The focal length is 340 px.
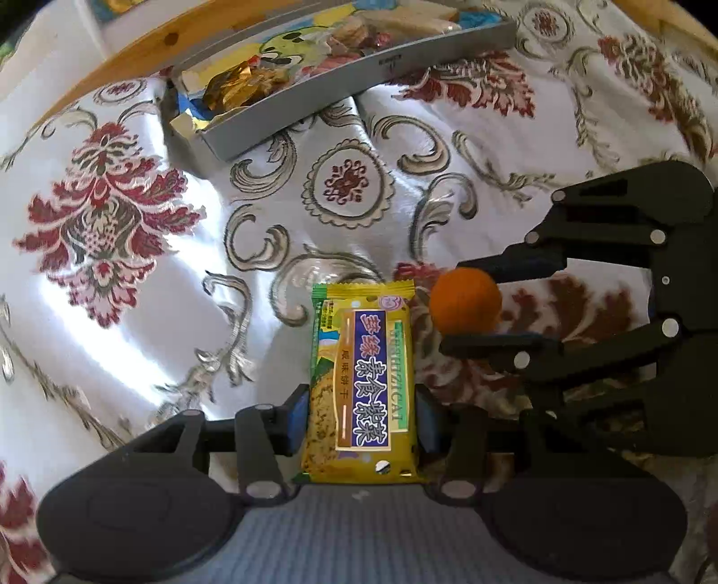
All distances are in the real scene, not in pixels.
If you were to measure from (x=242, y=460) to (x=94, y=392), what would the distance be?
12.8 cm

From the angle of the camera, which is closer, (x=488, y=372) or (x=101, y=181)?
(x=488, y=372)

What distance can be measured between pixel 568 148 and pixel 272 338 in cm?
28.7

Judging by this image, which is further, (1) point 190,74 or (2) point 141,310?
(1) point 190,74

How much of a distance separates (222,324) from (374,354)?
0.091 metres

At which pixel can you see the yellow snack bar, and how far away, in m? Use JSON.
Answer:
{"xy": [362, 382], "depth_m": 0.150}

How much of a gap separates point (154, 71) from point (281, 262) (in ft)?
1.209

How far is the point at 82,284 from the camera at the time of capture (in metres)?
0.163

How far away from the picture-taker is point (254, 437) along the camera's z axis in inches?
3.23

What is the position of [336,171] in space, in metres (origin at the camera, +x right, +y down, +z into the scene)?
(-0.019, -0.100, 0.221)

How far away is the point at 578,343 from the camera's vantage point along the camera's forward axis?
15.2cm

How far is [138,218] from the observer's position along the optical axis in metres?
0.194

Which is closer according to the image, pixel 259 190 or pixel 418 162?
pixel 418 162

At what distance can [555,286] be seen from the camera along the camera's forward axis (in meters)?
0.181

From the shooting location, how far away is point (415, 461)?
130mm

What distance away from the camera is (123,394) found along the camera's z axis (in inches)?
5.26

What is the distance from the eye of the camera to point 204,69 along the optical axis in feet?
1.028

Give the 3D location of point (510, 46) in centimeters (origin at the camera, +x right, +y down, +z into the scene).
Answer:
(16.7, -30.0, 25.7)
